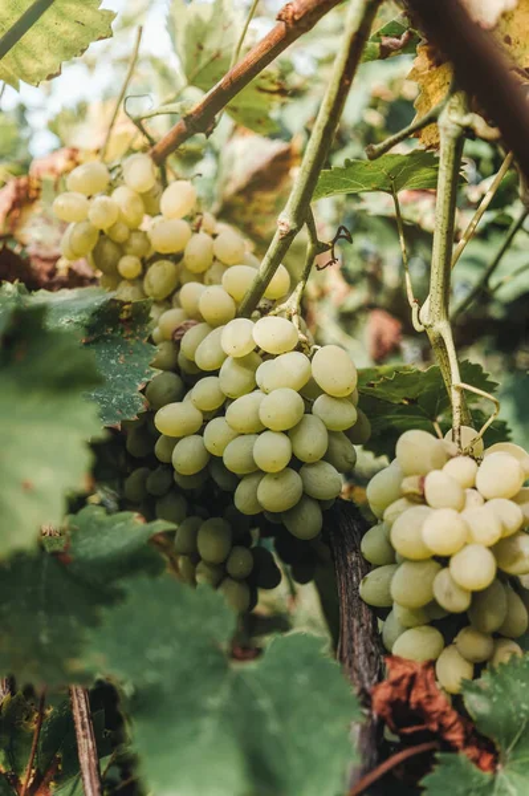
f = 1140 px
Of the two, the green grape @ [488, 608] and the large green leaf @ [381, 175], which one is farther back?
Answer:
I think the large green leaf.
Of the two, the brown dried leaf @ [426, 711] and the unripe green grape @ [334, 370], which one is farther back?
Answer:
I think the unripe green grape.
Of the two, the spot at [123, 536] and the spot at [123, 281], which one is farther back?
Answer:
I think the spot at [123, 281].
